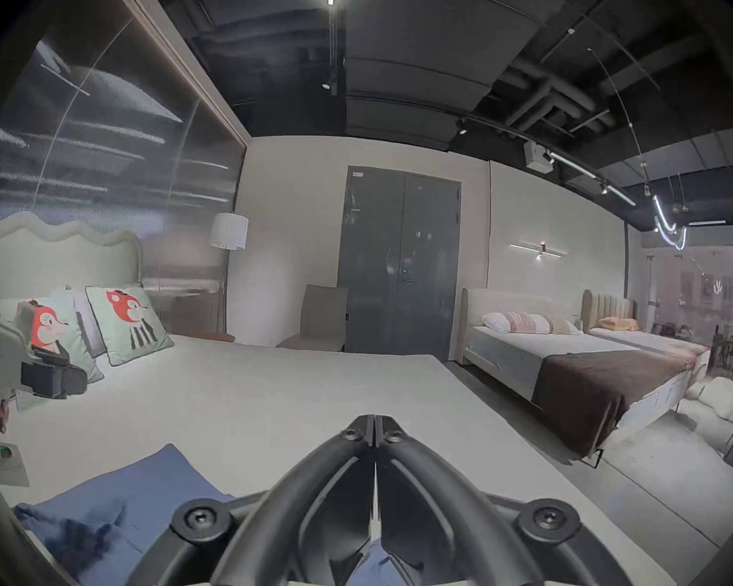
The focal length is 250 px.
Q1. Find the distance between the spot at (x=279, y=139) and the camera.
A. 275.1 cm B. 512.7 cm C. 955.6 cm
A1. A

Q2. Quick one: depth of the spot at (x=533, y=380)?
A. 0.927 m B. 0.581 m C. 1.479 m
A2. C

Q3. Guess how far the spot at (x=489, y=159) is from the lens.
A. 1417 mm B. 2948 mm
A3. B

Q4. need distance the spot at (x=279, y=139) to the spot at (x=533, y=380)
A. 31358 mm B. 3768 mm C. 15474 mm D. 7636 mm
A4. B

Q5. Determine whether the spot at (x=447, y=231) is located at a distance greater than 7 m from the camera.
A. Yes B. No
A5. B

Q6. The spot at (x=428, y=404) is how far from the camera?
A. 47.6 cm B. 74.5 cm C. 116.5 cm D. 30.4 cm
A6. B

